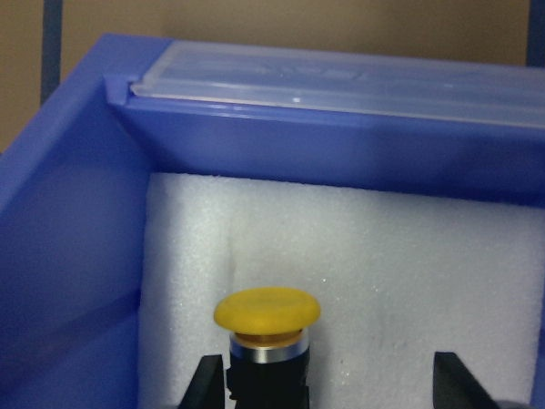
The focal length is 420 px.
Prompt: In a mirror-image copy of the picture, is the yellow button seen at (x=266, y=310) farther left than the white foam?
Response: no

Prompt: If the image were cropped to keep only x < width / 2, would the part of the blue bin seen at (x=464, y=131) be cut out?
Response: yes

Prompt: Which direction, left or right from the camera's perspective, does the yellow button seen at (x=266, y=310) travel if someone pushes it directly away from the white foam?
Response: left

